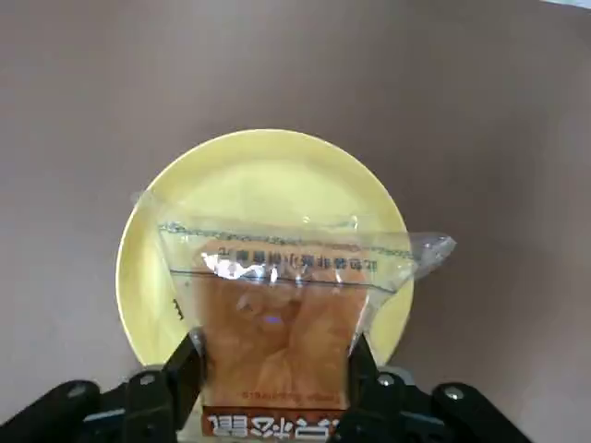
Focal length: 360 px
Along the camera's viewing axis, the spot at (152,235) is 0.222 meters out.
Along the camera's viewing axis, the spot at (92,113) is 0.230 meters out.
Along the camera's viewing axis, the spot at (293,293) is 0.136 meters out.
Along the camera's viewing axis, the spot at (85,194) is 0.229 meters out.
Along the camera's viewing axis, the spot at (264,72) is 0.243 meters out.
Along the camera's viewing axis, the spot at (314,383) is 0.133 meters out.
